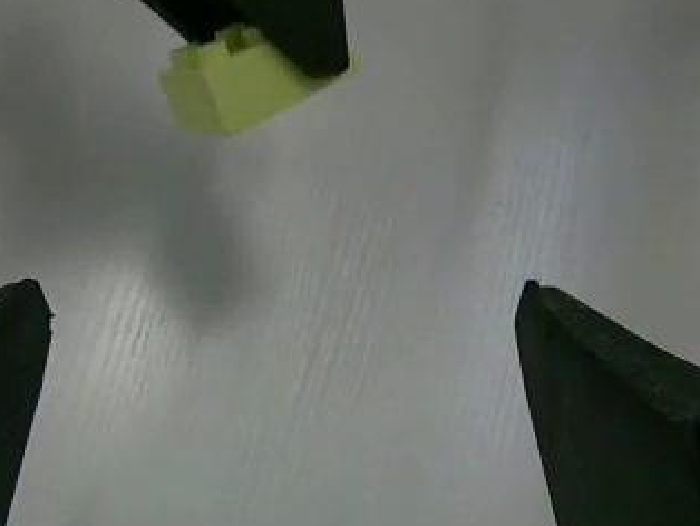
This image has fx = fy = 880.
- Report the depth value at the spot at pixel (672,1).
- ~18.0 inches.
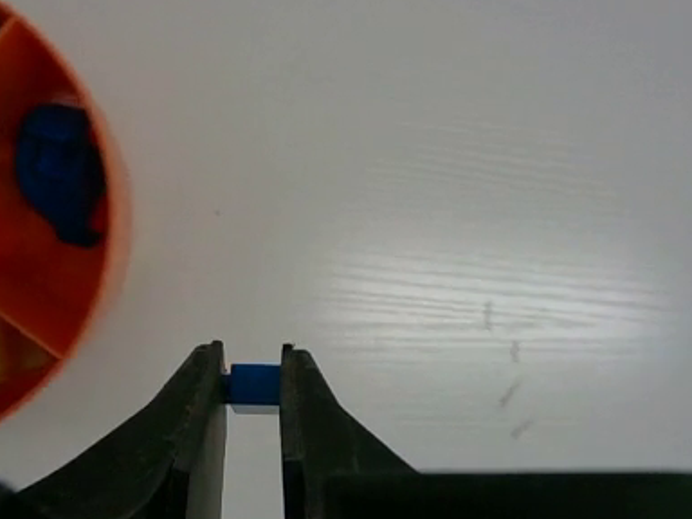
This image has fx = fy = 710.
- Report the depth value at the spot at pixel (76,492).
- ~2.8 inches.
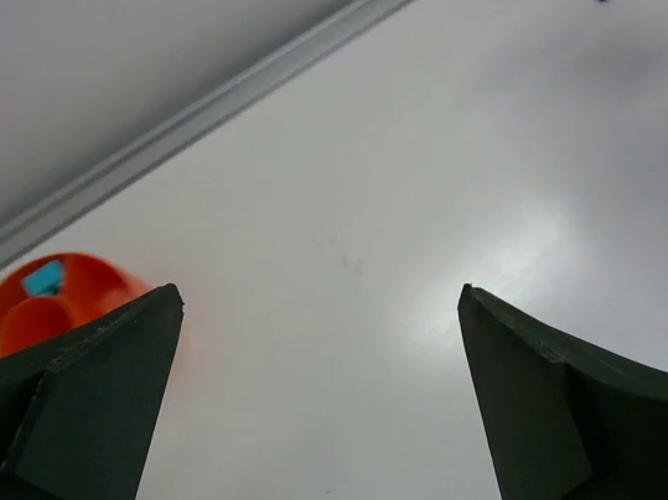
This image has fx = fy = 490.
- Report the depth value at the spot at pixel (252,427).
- ~18.2 inches.
